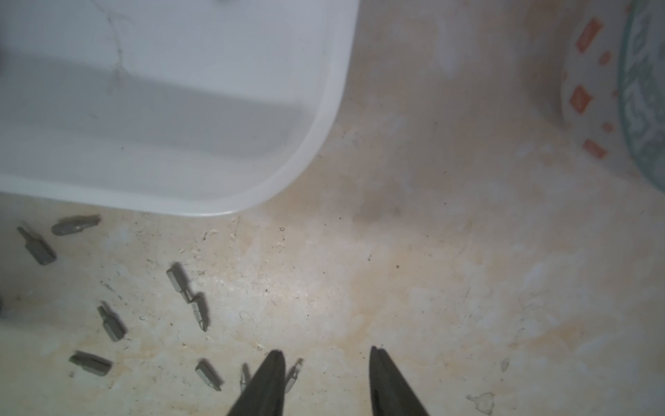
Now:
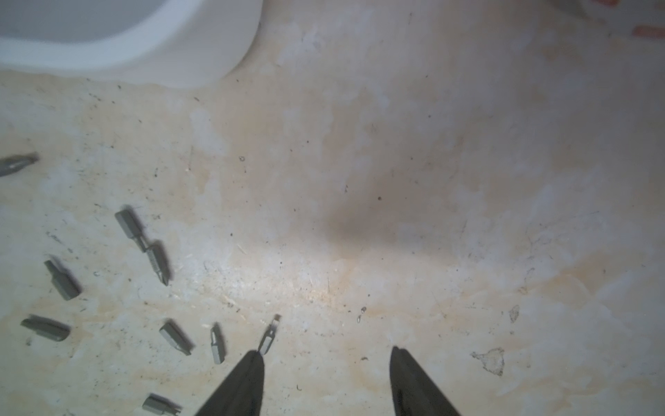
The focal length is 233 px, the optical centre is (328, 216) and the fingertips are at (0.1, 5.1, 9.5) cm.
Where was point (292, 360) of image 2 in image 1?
[310, 397]
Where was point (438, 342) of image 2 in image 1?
[438, 386]
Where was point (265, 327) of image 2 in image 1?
[289, 368]
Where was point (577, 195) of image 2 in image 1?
[563, 272]
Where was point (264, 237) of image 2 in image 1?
[295, 294]
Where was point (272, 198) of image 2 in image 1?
[305, 262]
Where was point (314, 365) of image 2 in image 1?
[329, 401]
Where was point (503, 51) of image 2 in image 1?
[509, 157]
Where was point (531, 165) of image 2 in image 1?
[526, 246]
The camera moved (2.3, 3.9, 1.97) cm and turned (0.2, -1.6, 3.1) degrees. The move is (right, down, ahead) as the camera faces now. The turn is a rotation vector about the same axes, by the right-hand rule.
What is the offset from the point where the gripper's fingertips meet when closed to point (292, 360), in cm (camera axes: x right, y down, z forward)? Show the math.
Same point in image 1: (310, 397)
Lens distortion: small, but non-square pixels can throw off triangulation
Estimated depth ≈ 16.0 cm
Right of the camera ≈ -2.5 cm
Down from the camera ≈ 9.2 cm
Offset = (right, down, depth) - fingertips = (-2.5, 9.2, 16.0) - (0.1, 5.1, 9.5) = (-2.6, 4.1, 6.5) cm
Would closing now pinch that exact spot? no
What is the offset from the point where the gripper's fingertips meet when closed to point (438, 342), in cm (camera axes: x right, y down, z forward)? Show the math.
Same point in image 1: (438, 386)
Lens distortion: small, but non-square pixels can throw off triangulation
Estimated depth ≈ 16.0 cm
Right of the camera ≈ 7.6 cm
Down from the camera ≈ 8.0 cm
Offset = (right, down, depth) - fingertips = (7.6, 8.0, 16.0) - (0.1, 5.1, 9.5) = (7.5, 2.9, 6.5) cm
Would closing now pinch that exact spot? no
